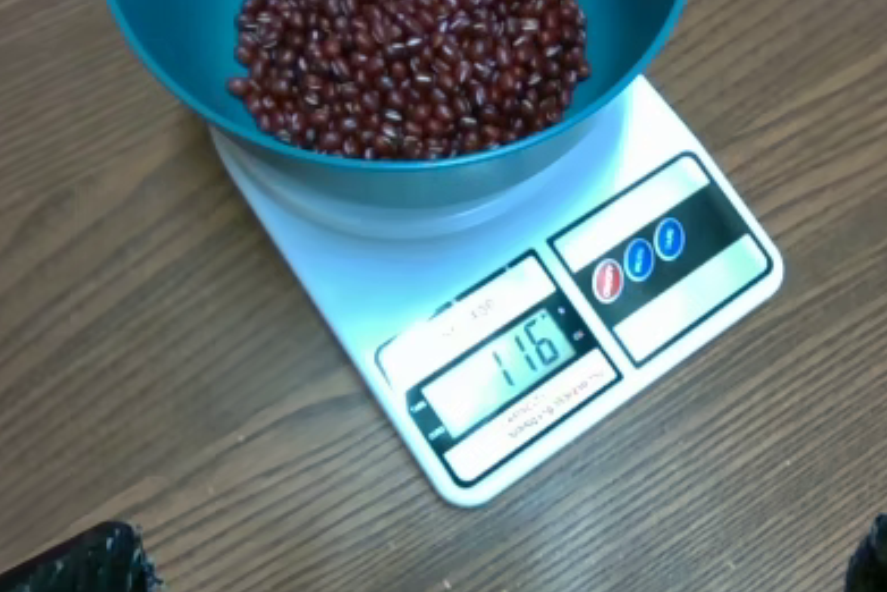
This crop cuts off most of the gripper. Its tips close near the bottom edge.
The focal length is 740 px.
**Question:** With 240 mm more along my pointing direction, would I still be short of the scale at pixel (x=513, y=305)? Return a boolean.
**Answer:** false

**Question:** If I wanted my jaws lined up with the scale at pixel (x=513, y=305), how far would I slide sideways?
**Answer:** 2 mm right

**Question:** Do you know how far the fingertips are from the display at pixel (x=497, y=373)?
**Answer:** approx. 157 mm

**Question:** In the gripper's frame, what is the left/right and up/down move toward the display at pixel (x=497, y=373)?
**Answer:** 3 mm left, 59 mm down

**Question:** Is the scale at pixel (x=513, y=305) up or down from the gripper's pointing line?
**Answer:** down

